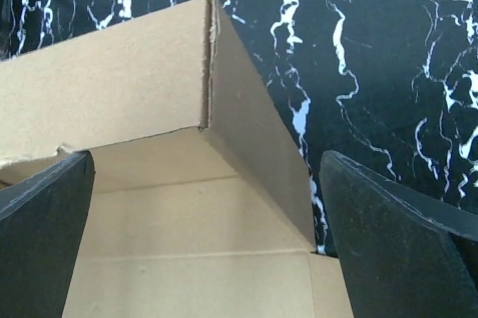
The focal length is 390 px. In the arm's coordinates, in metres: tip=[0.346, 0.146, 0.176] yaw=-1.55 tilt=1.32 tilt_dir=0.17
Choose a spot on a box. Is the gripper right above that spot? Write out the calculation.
Box: at (196, 258)
Spot straight below the gripper: (297, 204)
Error right in the picture: about -0.099 m
Error up in the picture: about -0.026 m
Picture right, in the arm's axes = (cos(yaw), sin(yaw)) = (cos(-1.55), sin(-1.55)) = (0.021, -1.000)
Picture up, in the arm's axes = (-sin(yaw), cos(yaw)) = (1.000, 0.021)
Move = error right * picture right + error up * picture up = -0.099 * (0.021, -1.000) + (-0.026) * (1.000, 0.021) = (-0.028, 0.098) m
New position = tip + move = (0.346, 0.146) + (-0.028, 0.098) = (0.318, 0.244) m
Length of the move = sqrt((-0.028)^2 + 0.098^2) = 0.102 m
Lined up (within 0.02 m)? 0.102 >= 0.02, so no
